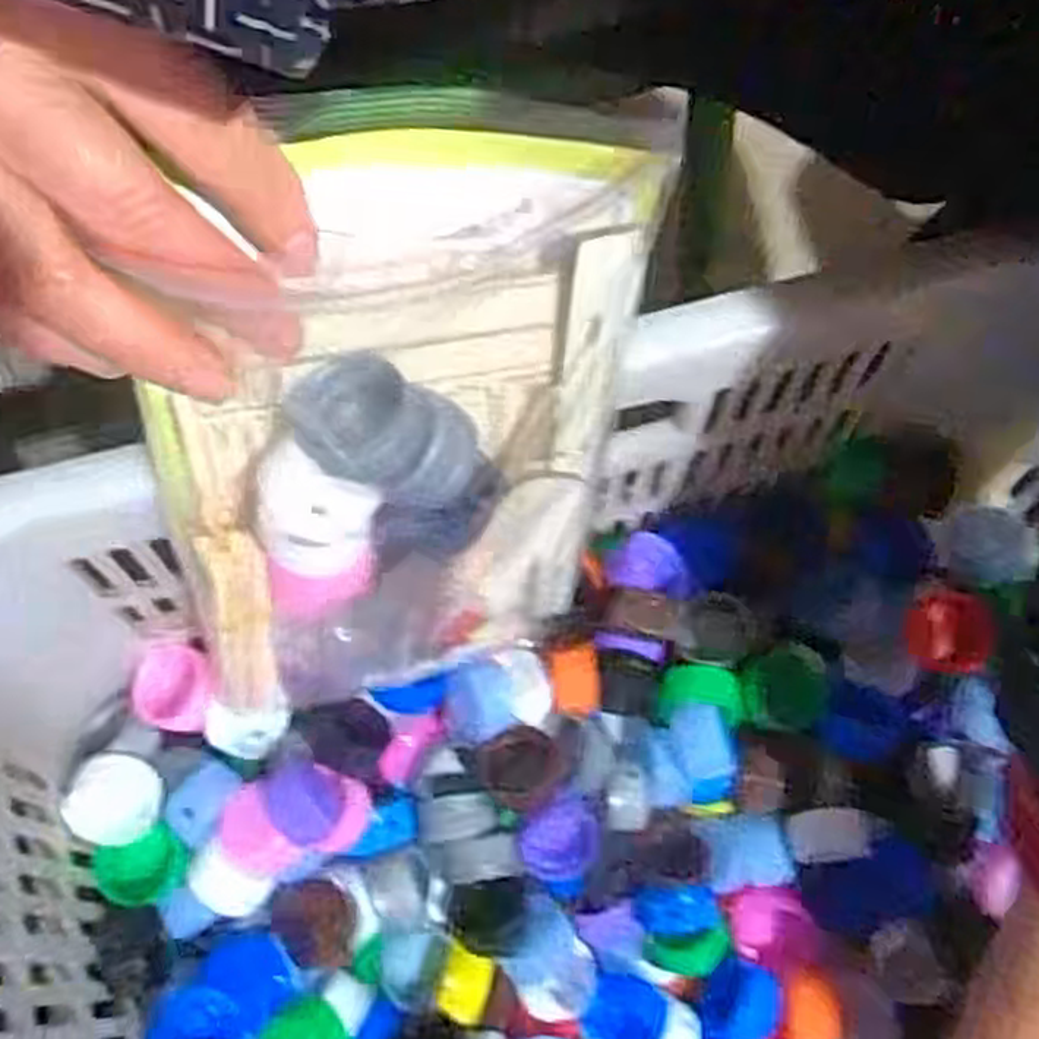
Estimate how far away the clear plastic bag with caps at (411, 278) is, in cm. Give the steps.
Opposite edges: (344, 95), (344, 693)
Actual size ≈ 17.6 cm
Size in pixels = 693 − 95 = 598 px
Focal length ≈ 1060 px
Depth = focal length × actual size ÷ size in pixels = 1060 × 17.6 ÷ 598 = 31.2 cm
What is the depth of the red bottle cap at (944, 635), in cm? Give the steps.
Opposite edges: (904, 630), (994, 630)
Actual size ≈ 3.8 cm
Size in pixels = 994 − 904 = 90 px
Depth = focal length × actual size ÷ size in pixels = 1060 × 3.8 ÷ 90 = 44.8 cm
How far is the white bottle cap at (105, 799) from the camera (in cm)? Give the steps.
Opposite edges: (62, 799), (163, 799)
Actual size ≈ 3.8 cm
Size in pixels = 163 − 62 = 101 px
Depth = focal length × actual size ÷ size in pixels = 1060 × 3.8 ÷ 101 = 39.9 cm
